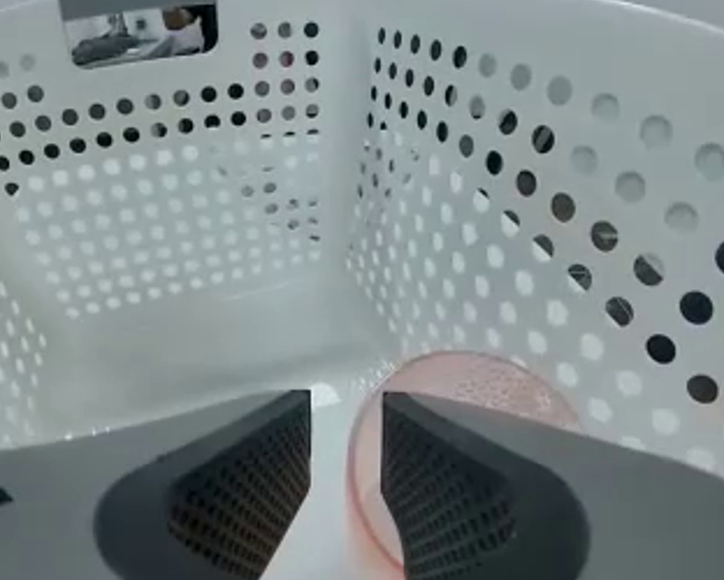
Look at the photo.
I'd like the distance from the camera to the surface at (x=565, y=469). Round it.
roughly 7 cm
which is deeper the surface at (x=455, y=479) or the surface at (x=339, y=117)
the surface at (x=339, y=117)
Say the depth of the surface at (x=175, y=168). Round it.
roughly 18 cm
